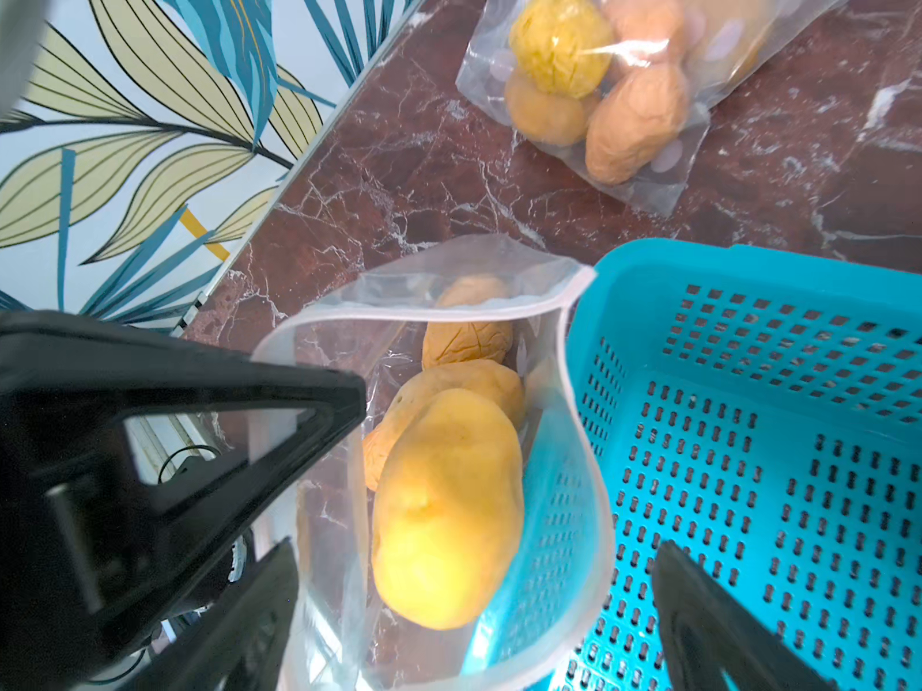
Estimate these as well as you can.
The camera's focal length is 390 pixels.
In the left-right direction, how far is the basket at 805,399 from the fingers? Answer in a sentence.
The TCP must translate sideways to align with the basket at 805,399, by 20.7 cm to the right.
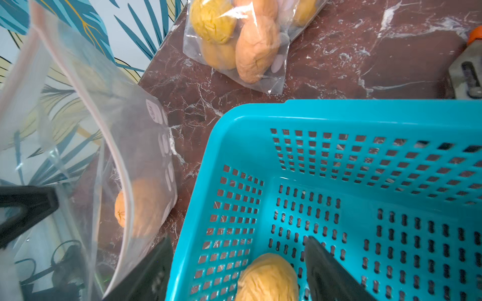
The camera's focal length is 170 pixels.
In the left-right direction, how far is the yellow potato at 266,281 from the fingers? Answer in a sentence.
The TCP must translate sideways to align with the yellow potato at 266,281, by 2.6 cm to the right.
